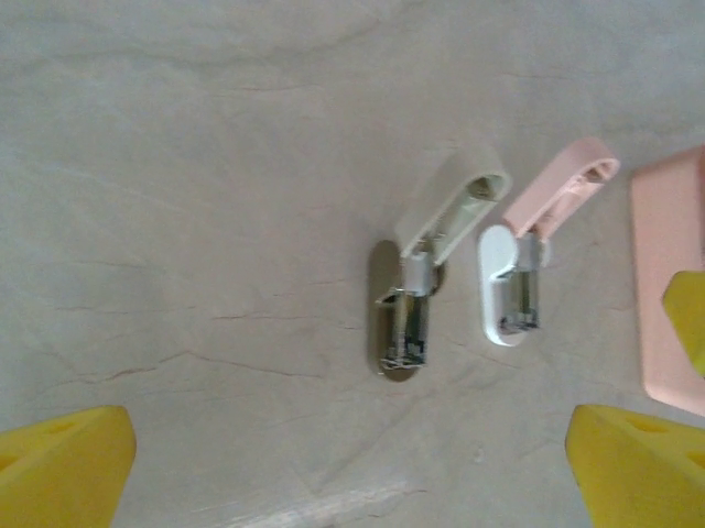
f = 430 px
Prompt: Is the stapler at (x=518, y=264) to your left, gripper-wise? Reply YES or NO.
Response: NO

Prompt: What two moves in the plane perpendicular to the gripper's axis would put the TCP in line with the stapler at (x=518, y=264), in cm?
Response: right 9.0 / down 2.6

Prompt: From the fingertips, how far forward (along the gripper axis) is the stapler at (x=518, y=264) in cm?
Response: 13.5

